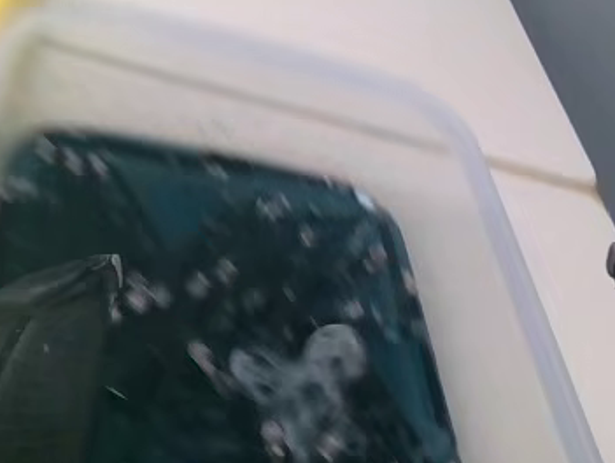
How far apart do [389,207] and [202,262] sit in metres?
0.087

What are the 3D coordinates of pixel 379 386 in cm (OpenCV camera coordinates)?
(2.2, 4.8, 21.4)

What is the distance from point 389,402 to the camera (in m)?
0.212

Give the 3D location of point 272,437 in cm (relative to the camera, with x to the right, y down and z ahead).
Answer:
(-1.0, 5.5, 18.7)

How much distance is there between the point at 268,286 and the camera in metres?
0.217

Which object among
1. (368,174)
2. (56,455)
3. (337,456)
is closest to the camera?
(56,455)

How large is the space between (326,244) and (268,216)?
2.2 centimetres

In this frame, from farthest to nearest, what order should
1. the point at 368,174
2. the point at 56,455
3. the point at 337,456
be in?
1. the point at 368,174
2. the point at 337,456
3. the point at 56,455

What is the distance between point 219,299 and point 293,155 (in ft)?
0.213

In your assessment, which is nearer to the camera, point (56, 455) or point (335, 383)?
point (56, 455)

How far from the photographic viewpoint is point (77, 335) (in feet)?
0.287

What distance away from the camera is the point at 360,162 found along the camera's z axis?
0.835ft

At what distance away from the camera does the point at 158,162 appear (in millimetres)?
225

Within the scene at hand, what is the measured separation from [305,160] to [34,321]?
17.9 centimetres

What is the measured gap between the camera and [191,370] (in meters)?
0.188

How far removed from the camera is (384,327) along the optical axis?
0.229 meters

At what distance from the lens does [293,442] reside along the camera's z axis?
0.621 ft

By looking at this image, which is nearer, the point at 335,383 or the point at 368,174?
the point at 335,383

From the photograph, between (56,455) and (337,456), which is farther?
(337,456)

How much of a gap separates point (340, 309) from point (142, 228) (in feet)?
0.223

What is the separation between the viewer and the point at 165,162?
227 millimetres

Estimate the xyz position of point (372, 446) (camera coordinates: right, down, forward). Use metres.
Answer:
(0.018, 0.062, 0.200)
